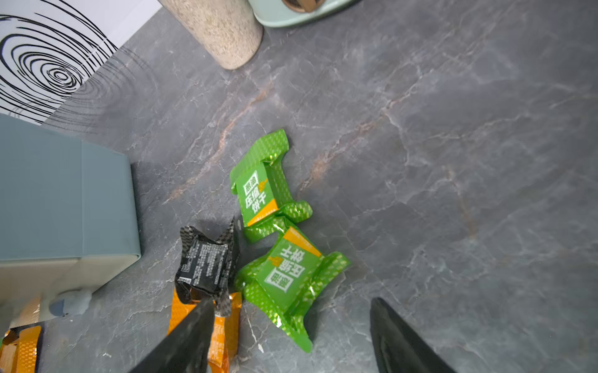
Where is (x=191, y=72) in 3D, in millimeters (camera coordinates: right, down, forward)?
(-132, -137, 272)

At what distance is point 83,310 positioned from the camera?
0.23 meters

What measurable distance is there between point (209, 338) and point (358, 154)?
0.447 feet

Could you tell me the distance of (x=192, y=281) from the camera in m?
0.17

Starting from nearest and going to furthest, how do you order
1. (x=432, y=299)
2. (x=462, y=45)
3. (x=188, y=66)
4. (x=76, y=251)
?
(x=432, y=299) < (x=462, y=45) < (x=76, y=251) < (x=188, y=66)

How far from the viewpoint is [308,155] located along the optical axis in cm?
17.5

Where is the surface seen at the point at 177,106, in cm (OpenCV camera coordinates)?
(-14.8, -9.4, 26.8)

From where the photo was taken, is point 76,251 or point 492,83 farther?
point 76,251

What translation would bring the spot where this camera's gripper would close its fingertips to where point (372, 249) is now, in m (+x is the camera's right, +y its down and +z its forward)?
(0.052, -0.011, 0.044)

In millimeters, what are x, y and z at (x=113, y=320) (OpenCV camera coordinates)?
(-199, 140, 231)

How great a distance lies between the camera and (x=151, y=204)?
24.7 centimetres

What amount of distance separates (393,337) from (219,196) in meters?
0.17

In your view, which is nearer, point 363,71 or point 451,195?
point 451,195

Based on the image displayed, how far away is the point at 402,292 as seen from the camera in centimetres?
12.7

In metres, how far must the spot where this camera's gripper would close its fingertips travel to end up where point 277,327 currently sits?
0.08

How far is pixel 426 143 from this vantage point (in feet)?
0.46

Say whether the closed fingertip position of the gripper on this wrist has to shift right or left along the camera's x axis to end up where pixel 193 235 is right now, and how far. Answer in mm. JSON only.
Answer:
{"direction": "left", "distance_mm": 90}

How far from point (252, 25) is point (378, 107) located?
6.00 inches

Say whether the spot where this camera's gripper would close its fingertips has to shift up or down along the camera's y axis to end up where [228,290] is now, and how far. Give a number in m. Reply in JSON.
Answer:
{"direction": "down", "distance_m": 0.025}

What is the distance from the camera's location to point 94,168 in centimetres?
23.1

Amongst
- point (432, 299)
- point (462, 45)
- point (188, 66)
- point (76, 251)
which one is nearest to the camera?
point (432, 299)

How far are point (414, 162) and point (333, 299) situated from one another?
4.03 inches

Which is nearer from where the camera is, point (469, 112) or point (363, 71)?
point (469, 112)

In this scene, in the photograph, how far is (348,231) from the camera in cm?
14.9

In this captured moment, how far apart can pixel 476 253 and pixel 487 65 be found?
111 millimetres

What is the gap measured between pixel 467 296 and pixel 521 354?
0.093 ft

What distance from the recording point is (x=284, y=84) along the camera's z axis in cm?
20.1
